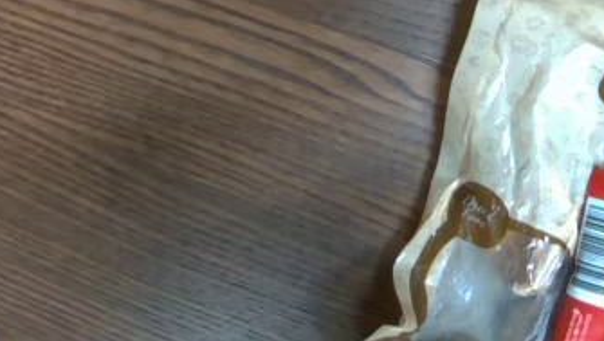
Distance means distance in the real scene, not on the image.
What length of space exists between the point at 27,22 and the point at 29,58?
0.01 m

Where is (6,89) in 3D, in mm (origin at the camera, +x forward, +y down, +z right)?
(232, -32, -118)

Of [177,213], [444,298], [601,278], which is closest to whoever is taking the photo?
[601,278]

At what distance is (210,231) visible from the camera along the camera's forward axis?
233mm

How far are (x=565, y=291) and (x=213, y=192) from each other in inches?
5.14

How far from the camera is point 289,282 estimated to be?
233mm

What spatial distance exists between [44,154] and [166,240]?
0.198 ft

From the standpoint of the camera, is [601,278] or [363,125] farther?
[363,125]

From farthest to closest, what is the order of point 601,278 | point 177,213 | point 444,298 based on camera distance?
point 177,213 → point 444,298 → point 601,278

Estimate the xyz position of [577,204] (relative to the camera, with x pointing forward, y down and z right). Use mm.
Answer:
(186, 11, 88)

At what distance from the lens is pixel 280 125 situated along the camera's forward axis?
0.22m

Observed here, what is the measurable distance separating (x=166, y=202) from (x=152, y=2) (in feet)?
0.25

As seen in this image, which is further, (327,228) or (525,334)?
(327,228)

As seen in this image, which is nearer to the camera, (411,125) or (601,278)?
(601,278)

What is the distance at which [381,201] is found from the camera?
0.735 ft

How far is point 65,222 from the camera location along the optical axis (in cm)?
23.9

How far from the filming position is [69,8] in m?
0.22

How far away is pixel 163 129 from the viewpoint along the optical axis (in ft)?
0.75

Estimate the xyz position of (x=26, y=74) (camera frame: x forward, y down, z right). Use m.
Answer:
(0.230, -0.038, -0.109)

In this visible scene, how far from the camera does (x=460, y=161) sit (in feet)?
0.69

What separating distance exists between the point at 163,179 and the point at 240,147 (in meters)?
0.03

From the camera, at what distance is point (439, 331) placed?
0.694 ft

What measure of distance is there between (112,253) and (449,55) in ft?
0.50
